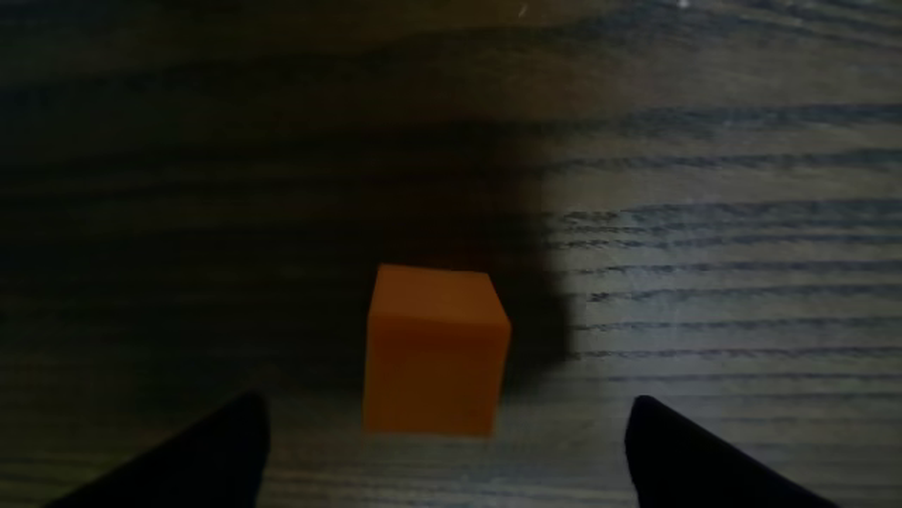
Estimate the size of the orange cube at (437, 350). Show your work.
True span: about 3.5 cm
Edges: (433, 433), (442, 269)
Span in pixels = sqrt((442 - 433)^2 + (433 - 269)^2) = 164 px
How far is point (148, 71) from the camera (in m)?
0.090
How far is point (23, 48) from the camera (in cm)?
8.8
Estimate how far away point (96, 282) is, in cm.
10.3
